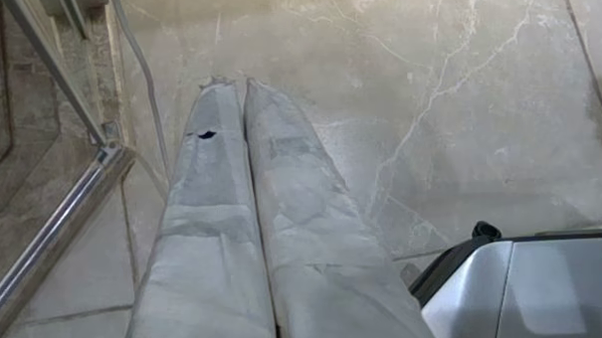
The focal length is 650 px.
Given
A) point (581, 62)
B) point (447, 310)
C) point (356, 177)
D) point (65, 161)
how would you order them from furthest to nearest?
point (581, 62), point (356, 177), point (65, 161), point (447, 310)

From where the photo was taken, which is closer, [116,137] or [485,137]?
[116,137]

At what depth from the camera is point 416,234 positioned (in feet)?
2.54

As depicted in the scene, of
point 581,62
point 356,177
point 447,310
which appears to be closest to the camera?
point 447,310

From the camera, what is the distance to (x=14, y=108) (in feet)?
2.27

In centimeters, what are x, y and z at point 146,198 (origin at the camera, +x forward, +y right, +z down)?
(72.4, -17.6, 3.4)

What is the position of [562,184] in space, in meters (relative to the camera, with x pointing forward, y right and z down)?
(0.819, 0.294, 0.016)

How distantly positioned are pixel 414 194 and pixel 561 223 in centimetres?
16.9

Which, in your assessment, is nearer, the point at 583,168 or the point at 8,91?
the point at 8,91

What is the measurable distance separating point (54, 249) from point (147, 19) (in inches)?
11.67

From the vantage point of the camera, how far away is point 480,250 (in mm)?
517

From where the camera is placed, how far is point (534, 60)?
0.85m

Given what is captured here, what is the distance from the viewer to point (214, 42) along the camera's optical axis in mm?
775

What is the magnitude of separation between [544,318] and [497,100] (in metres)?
0.36

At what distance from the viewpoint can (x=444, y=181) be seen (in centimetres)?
79.4

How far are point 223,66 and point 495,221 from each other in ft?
1.17

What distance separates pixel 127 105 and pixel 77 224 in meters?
0.15

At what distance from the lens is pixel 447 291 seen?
0.52 metres

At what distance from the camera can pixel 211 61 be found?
0.77 m

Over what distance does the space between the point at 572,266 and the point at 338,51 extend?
1.244ft

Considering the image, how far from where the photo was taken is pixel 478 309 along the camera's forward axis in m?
0.52

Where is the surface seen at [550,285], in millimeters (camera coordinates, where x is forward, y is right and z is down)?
(526, 179, 85)
